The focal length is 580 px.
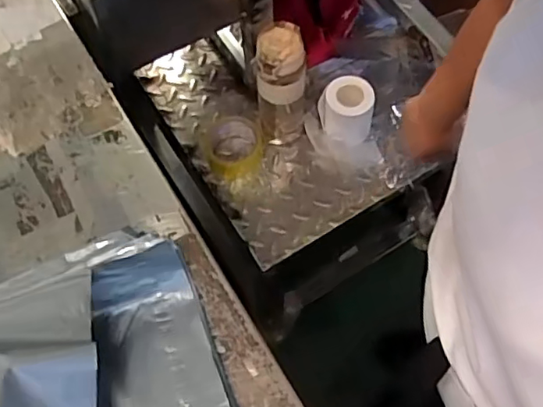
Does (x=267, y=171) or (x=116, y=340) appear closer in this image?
(x=116, y=340)

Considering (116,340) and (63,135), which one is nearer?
(116,340)

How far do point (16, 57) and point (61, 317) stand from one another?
0.350m

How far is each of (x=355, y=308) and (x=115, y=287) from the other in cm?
96.5

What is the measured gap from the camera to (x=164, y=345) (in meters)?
0.555

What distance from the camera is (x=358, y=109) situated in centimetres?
88.8

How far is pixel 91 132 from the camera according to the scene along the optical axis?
652mm

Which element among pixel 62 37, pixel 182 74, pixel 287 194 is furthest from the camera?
pixel 182 74

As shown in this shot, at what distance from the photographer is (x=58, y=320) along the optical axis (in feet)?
1.630

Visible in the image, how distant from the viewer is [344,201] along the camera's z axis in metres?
0.930

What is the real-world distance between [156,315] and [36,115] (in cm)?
27.1

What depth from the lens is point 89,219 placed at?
1.992 feet

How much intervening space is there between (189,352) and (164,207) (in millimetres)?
152

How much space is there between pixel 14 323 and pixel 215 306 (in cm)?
17.6

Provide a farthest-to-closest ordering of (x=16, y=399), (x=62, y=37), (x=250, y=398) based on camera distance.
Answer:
(x=62, y=37) → (x=250, y=398) → (x=16, y=399)

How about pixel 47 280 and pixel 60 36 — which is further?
pixel 60 36

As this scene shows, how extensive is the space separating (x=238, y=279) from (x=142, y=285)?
710 millimetres

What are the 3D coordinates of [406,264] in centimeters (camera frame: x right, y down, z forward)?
(33.8, 15.2, 143.9)

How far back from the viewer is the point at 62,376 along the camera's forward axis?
0.459 meters

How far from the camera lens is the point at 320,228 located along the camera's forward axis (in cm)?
91.6

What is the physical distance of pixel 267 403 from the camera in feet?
1.755

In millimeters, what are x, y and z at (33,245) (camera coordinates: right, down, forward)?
(-237, 42, 595)

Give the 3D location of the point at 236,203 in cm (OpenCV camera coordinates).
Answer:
(-5.4, 0.0, 92.5)
